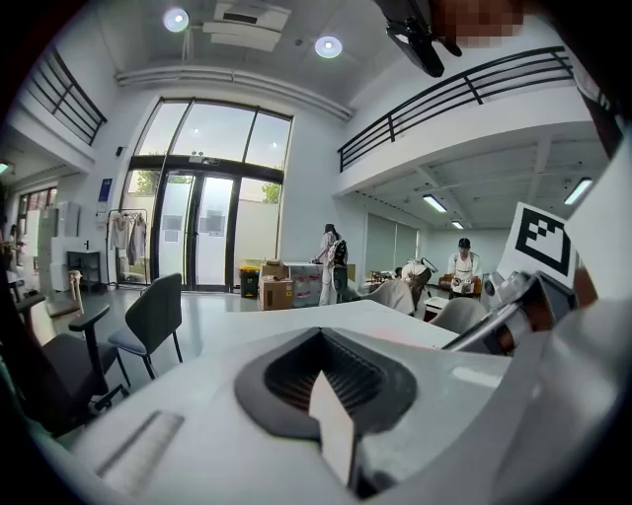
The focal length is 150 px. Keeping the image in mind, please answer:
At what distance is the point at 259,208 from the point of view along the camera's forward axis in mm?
2775

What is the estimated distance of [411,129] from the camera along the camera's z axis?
1.673 m

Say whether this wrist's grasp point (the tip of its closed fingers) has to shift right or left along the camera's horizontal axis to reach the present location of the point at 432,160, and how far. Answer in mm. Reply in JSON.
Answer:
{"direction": "right", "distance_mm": 1498}

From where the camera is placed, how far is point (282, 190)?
278.0cm

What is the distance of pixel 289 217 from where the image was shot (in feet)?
9.250

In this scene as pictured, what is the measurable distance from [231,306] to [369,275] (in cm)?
331.3

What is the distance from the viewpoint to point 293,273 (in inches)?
95.06

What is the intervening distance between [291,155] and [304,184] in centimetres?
69.9

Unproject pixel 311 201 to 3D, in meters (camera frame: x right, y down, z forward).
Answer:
(-0.131, -1.113, 2.985)

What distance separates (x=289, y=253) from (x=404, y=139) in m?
2.700

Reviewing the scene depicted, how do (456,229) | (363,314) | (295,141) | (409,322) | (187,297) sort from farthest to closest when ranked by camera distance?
(456,229)
(295,141)
(187,297)
(363,314)
(409,322)

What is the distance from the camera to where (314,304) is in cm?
252.3

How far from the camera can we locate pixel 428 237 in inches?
198.51

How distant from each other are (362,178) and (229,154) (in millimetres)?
2614

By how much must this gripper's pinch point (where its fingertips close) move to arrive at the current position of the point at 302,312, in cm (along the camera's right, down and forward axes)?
(-6.7, 16.8, 45.0)

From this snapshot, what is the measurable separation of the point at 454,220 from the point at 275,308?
18.588 ft

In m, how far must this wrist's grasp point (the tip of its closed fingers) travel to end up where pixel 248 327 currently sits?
0.402

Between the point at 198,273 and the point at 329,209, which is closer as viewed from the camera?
the point at 198,273

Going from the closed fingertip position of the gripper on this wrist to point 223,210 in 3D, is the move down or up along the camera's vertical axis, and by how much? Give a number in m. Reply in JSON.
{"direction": "up", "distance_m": 0.898}

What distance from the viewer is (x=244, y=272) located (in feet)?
7.943

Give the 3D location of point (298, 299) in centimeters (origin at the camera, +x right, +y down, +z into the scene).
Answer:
(-31.4, 72.1, 238.0)

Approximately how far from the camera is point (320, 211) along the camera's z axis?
10.139 feet

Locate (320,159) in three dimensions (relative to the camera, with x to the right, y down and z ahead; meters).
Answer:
(0.056, -2.144, 2.993)

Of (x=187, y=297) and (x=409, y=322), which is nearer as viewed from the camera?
(x=409, y=322)

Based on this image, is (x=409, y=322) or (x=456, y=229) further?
(x=456, y=229)

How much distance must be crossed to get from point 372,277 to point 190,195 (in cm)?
456.5

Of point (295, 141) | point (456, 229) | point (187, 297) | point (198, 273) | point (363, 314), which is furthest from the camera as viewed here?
point (456, 229)
